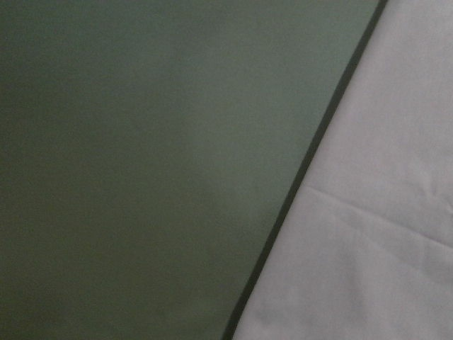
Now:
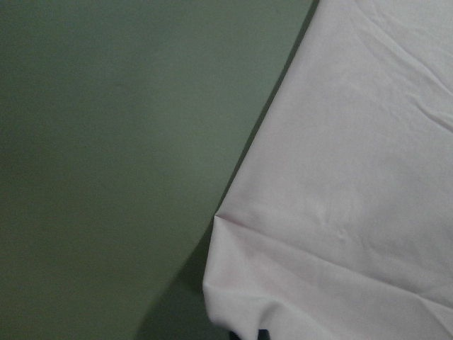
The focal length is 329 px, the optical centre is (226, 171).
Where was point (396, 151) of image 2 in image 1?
out of view
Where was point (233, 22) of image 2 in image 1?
out of view
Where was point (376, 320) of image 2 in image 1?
out of view
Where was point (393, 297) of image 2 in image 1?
out of view
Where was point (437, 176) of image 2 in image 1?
out of view
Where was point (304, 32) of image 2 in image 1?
out of view
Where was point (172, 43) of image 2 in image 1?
out of view
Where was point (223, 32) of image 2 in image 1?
out of view
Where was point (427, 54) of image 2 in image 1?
out of view
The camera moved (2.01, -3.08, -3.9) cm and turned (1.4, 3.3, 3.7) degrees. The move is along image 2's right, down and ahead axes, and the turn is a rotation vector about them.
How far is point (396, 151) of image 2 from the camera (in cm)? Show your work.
In image 1: out of view, so can't triangulate
Depth ≈ 22.1 cm
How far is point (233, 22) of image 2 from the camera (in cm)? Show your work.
In image 1: out of view, so can't triangulate
Depth ≈ 22.7 cm
